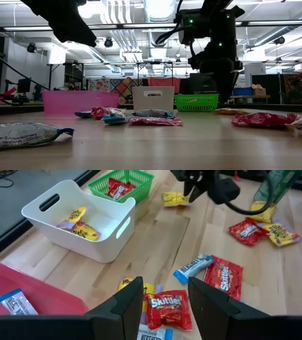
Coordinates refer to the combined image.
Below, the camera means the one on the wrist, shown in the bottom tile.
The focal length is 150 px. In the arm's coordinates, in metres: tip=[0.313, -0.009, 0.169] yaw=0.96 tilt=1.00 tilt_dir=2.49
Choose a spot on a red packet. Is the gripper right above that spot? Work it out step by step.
Red packet: pixel (168, 307)
Where the gripper would land: (153, 330)
Error right in the picture ~ 0.025 m
Error up in the picture ~ 0.034 m
Picture right, in the arm's axes = (cos(yaw), sin(yaw)) = (cos(0.96), sin(0.96)) = (0.574, 0.819)
Picture up, in the arm's axes = (-sin(yaw), cos(yaw)) = (-0.819, 0.574)
Move = error right * picture right + error up * picture up = 0.025 * (0.574, 0.819) + 0.034 * (-0.819, 0.574) = (-0.013, 0.040) m
Goal = tip + move = (0.313, -0.009) + (-0.013, 0.040) = (0.300, 0.031) m
Length of the move = sqrt((-0.013)**2 + 0.040**2) = 0.042 m
Lined up (within 0.02 m)? 0.042 >= 0.02, so no
